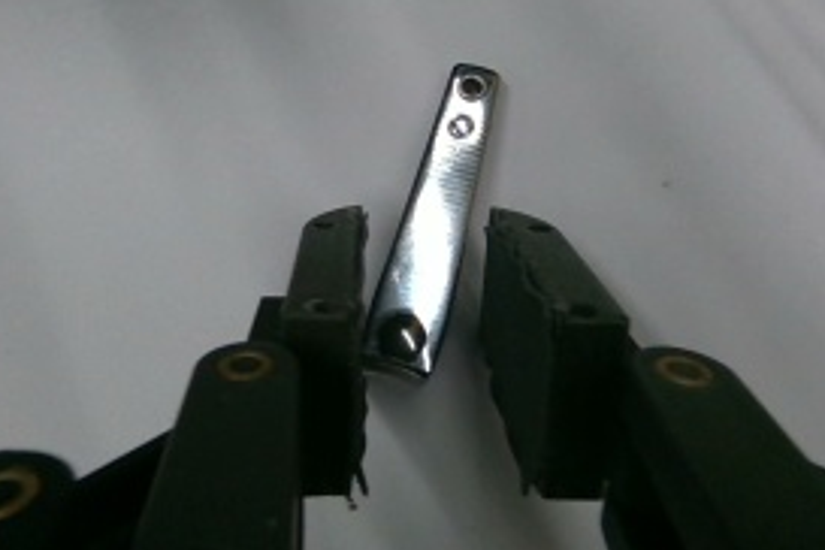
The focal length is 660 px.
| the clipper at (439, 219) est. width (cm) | 1.1 |
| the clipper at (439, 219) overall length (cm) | 5.7 |
